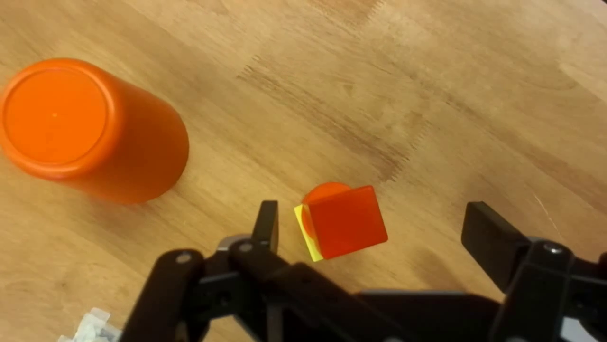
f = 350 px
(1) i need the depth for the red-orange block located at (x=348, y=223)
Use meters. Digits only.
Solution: 0.162
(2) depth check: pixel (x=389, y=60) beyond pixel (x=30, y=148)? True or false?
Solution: true
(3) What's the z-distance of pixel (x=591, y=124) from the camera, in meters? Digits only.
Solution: 0.269
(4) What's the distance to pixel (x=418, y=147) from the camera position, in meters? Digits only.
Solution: 0.256
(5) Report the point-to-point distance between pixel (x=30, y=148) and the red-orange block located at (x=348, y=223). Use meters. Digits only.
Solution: 0.145
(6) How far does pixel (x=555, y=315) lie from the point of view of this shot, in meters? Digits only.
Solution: 0.080
